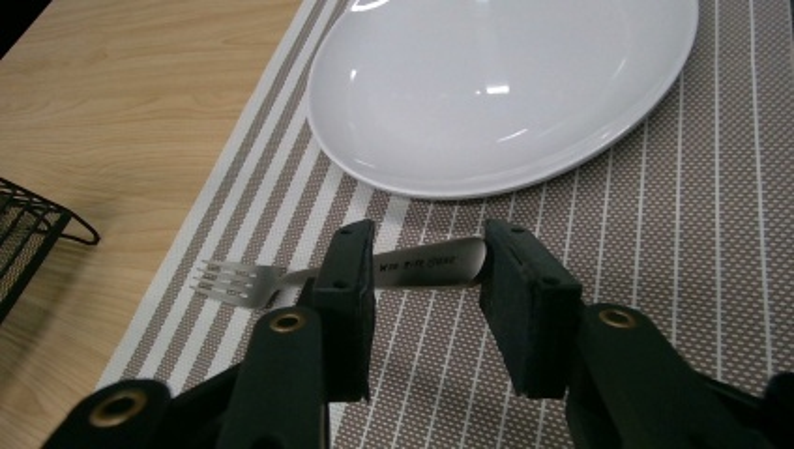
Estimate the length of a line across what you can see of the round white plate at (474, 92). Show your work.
Real span: about 17.9 cm
Edge pixels: (308, 99), (660, 99)
Apparent span = 660 - 308 = 352 px
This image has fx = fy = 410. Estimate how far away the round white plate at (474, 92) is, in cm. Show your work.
Distance from the camera = focal length * real span / apparent span = 410 * 17.9 / 352 = 20.8 cm
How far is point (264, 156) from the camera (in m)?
0.26
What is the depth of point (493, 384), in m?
0.15
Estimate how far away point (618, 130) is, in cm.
16.3
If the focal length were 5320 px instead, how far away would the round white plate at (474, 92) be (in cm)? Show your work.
Distance from the camera = focal length * real span / apparent span = 5320 * 17.9 / 352 = 270.5 cm
